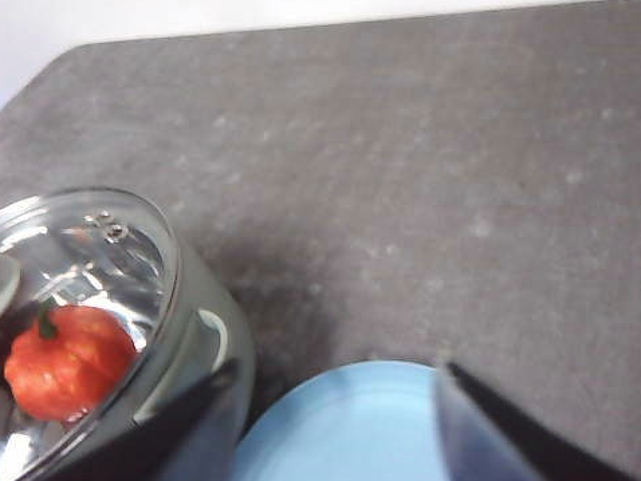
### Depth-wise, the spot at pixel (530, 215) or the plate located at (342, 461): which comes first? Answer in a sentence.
For the spot at pixel (530, 215) versus the plate located at (342, 461), closer to the camera is the plate located at (342, 461).

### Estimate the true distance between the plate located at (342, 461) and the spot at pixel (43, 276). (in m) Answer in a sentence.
Measured point to point, the plate located at (342, 461) and the spot at pixel (43, 276) are 0.27 meters apart.

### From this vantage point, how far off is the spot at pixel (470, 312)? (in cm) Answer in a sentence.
The camera is separated from the spot at pixel (470, 312) by 44 centimeters.

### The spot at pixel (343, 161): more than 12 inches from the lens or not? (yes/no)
yes

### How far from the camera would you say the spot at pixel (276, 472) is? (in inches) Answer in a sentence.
The spot at pixel (276, 472) sits 16 inches from the camera.

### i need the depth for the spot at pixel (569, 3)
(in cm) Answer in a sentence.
In camera coordinates, the spot at pixel (569, 3) has a depth of 65 centimeters.

